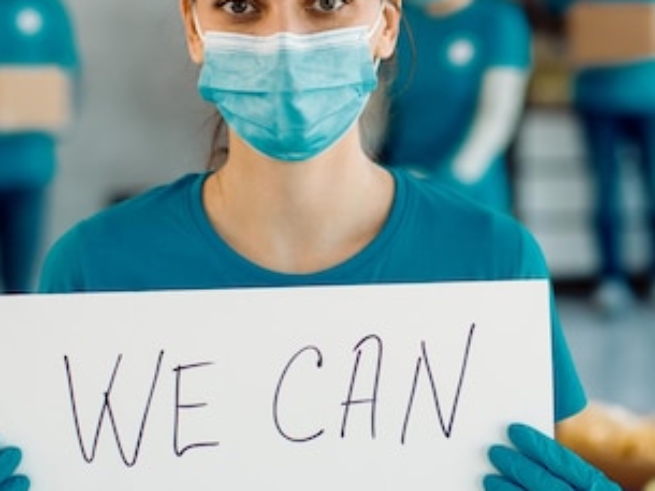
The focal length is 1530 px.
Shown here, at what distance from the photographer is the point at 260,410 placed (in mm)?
1326

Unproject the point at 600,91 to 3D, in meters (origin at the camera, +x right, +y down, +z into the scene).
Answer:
(1.10, -0.62, 6.13)

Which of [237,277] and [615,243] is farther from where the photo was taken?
[615,243]

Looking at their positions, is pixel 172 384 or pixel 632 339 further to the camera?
pixel 632 339

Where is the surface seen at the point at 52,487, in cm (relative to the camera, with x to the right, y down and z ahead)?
(-23, 21, 133)

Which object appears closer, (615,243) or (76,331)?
(76,331)

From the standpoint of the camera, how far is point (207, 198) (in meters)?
1.43

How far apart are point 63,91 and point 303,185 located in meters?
3.43

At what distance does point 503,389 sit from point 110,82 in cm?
600

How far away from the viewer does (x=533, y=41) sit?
680 centimetres

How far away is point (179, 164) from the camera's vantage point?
7.41 meters

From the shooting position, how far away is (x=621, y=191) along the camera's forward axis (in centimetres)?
646

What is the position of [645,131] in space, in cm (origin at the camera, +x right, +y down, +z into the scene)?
(130, -47, 622)

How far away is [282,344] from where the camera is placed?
51.9 inches

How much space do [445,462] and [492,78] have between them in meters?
2.77

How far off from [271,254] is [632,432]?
5.39 ft

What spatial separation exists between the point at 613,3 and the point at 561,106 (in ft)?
2.98

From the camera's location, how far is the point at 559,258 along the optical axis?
6.76 m

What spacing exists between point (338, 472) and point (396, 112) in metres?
2.87

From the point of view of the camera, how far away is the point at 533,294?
131 centimetres

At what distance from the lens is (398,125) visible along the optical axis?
13.6 feet
